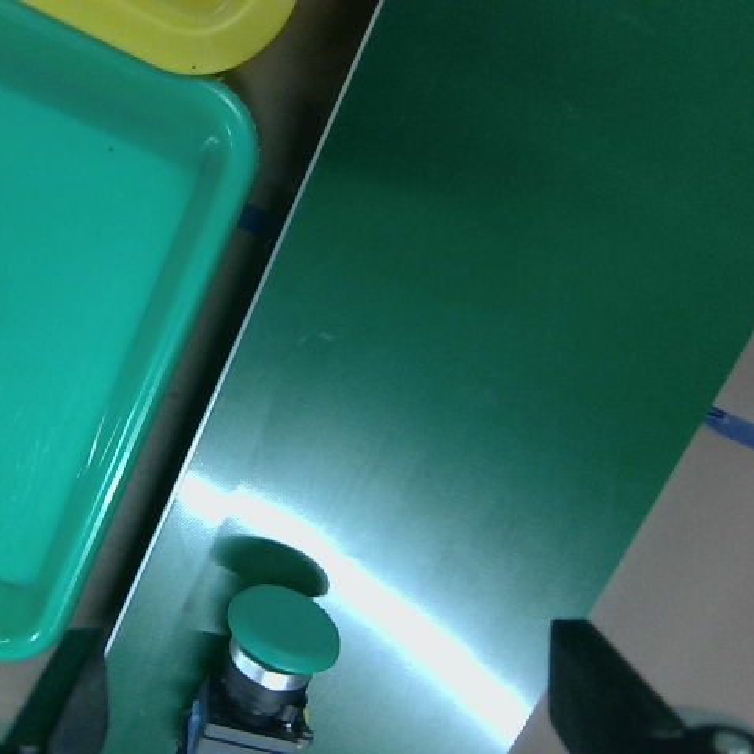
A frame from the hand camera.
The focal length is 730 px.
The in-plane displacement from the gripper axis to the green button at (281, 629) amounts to 0.008 metres to the left and 0.035 metres down.
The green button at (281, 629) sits 0.087 metres from the gripper's fingertips.
